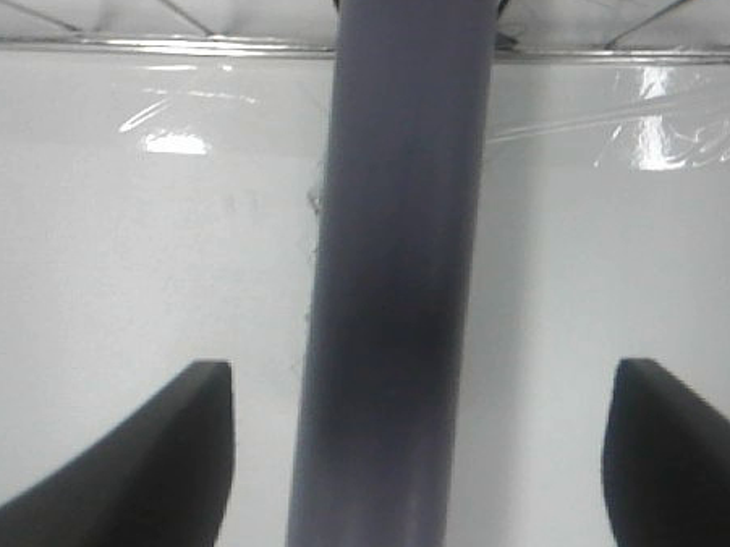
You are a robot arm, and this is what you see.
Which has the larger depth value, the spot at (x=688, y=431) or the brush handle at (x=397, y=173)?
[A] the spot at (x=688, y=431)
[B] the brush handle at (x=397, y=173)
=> B
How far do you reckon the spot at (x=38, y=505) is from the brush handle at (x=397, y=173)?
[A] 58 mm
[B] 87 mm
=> B
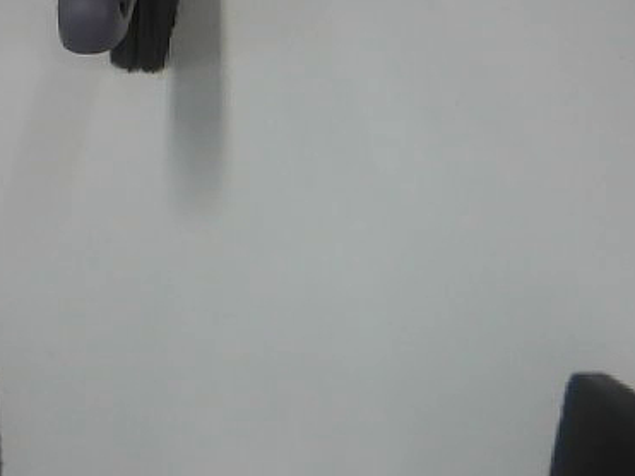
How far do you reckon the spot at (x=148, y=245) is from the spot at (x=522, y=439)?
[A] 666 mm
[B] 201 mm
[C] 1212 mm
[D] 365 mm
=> B
